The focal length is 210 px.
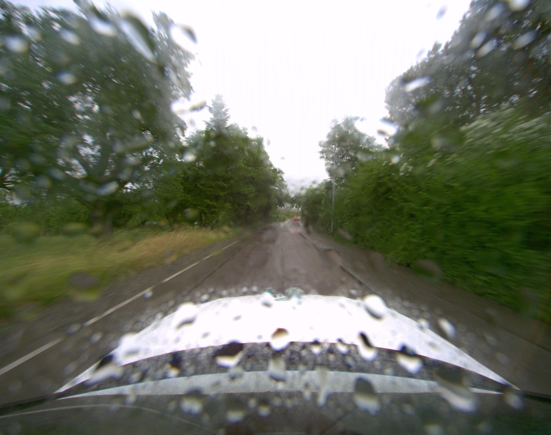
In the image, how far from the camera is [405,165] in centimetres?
642

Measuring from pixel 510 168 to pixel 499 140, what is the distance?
74 centimetres

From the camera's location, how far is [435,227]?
4660 millimetres

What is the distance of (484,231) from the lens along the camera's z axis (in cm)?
360

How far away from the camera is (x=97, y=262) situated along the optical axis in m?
4.79

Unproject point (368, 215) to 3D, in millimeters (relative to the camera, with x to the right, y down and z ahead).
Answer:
(3635, -17, 8434)

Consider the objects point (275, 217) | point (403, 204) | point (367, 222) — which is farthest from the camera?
point (275, 217)

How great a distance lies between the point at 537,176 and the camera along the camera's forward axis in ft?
10.9

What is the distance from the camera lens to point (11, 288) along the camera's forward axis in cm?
312

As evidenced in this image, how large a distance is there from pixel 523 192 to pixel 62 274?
27.3 ft

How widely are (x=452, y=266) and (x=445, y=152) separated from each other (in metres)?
2.79

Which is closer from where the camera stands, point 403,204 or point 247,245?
point 403,204

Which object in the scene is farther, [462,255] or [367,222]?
[367,222]

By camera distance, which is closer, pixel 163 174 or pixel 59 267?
pixel 59 267

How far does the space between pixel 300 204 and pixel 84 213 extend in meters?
23.0

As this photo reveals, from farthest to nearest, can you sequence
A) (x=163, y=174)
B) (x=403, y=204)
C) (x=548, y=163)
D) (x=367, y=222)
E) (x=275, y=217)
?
(x=275, y=217) > (x=163, y=174) > (x=367, y=222) > (x=403, y=204) > (x=548, y=163)

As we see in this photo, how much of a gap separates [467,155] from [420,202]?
1.33 metres

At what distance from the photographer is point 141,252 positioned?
6.18 meters

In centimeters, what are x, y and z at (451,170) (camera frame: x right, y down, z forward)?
(387, -102, 463)

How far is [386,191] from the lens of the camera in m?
7.26

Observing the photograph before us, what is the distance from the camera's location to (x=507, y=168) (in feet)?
12.0

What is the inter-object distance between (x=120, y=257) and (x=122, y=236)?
4.87 metres

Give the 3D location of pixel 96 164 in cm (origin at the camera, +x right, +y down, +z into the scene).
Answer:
(-786, -219, 886)
